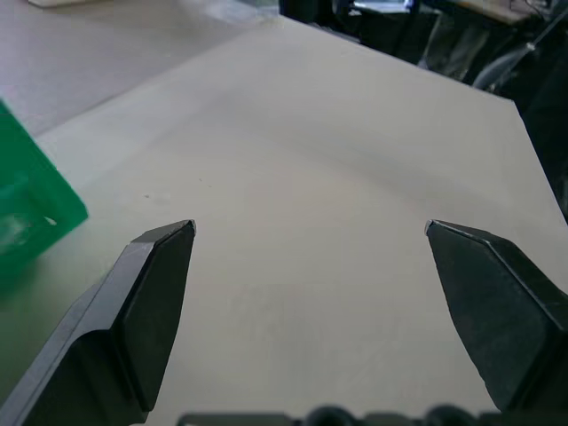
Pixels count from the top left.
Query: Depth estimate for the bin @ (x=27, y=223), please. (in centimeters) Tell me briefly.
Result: The z-distance from the camera to the bin @ (x=27, y=223) is 13.5 cm.
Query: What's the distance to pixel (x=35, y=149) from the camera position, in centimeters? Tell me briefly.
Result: In camera coordinates, pixel (x=35, y=149) has a depth of 12.3 cm.
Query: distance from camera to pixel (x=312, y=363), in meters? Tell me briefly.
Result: Pixel (x=312, y=363) appears at a camera distance of 0.158 m.
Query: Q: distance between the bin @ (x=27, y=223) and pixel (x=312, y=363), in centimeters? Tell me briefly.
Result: A string stretched from the bin @ (x=27, y=223) to pixel (x=312, y=363) would measure 13.2 cm.
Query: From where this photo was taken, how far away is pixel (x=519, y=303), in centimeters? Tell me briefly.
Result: Measured from the camera, pixel (x=519, y=303) is 6.8 cm away.
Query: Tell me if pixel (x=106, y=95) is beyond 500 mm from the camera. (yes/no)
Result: no
